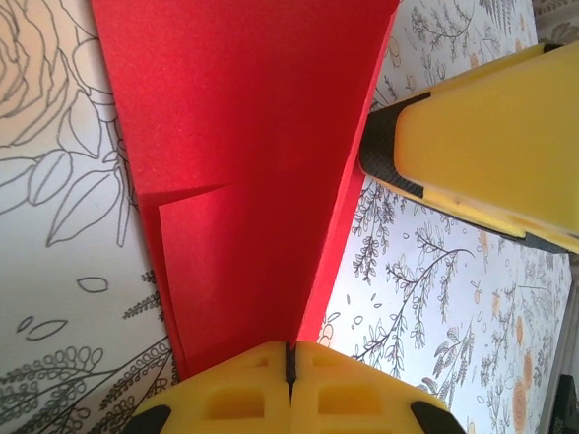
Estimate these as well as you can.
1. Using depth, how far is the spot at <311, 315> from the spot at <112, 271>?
I'd say 6.0 cm.
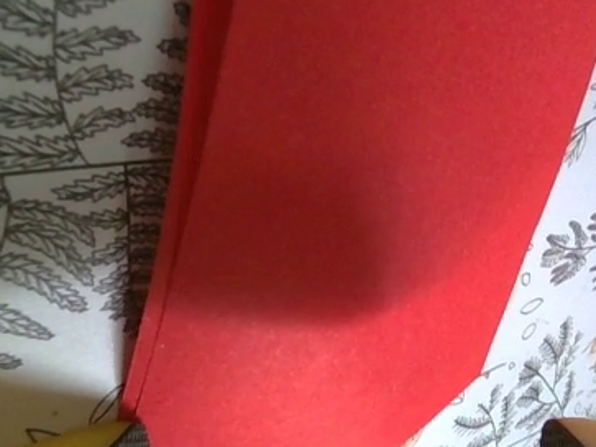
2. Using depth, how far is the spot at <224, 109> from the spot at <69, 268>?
I'd say 2.6 cm.
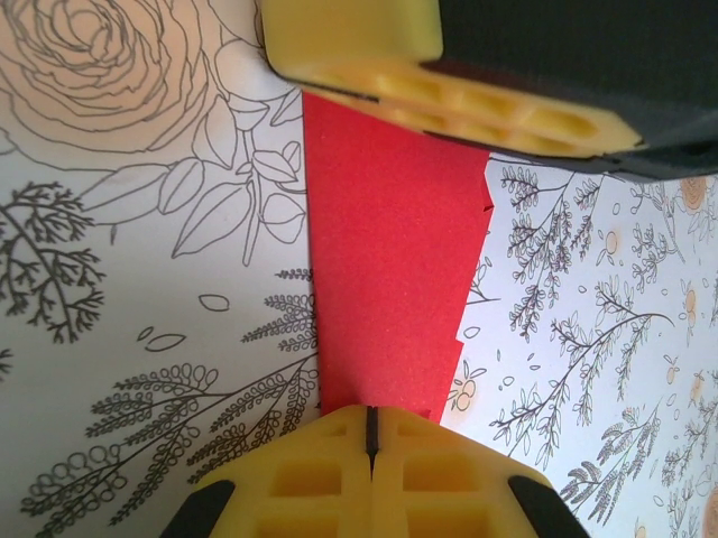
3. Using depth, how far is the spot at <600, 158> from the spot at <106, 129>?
I'd say 8.1 cm.
